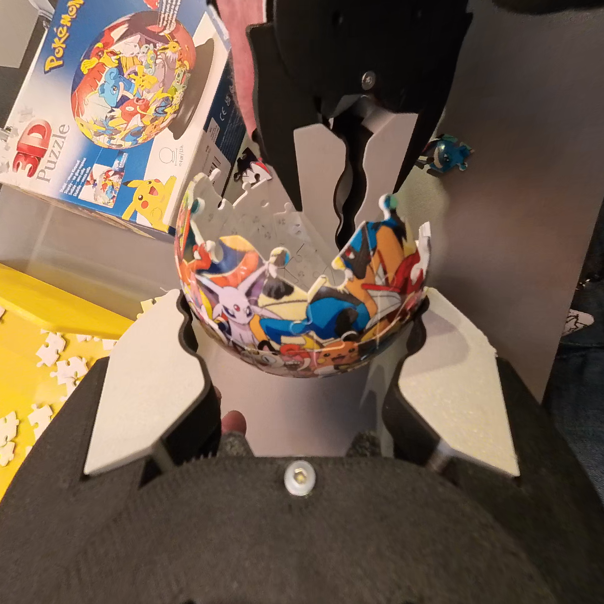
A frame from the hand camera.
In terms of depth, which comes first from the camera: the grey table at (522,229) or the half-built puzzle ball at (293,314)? The closer one is the half-built puzzle ball.
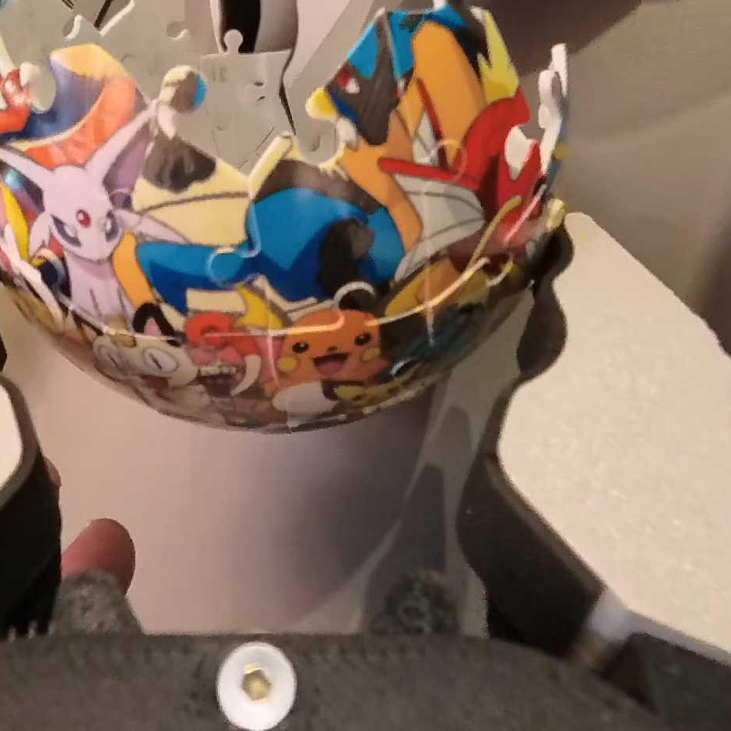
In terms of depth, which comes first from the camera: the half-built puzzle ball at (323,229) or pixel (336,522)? The closer one is the half-built puzzle ball at (323,229).
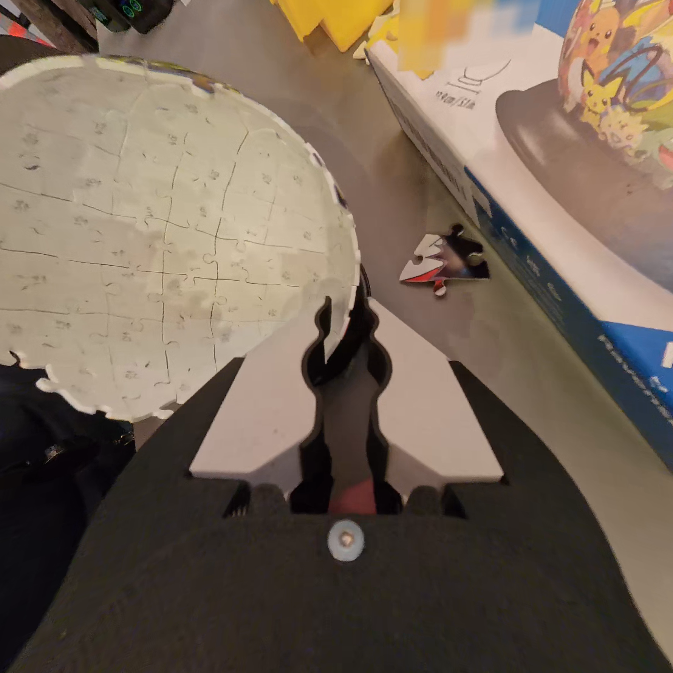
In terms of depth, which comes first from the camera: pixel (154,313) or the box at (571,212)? The closer one is the box at (571,212).
